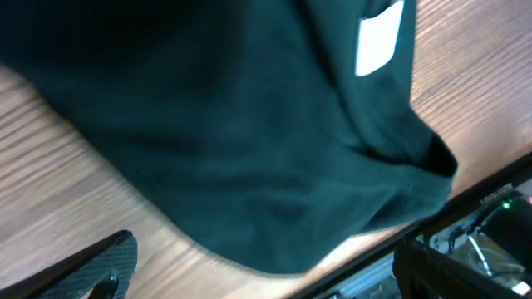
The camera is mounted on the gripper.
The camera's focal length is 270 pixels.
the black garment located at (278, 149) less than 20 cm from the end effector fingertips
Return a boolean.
true
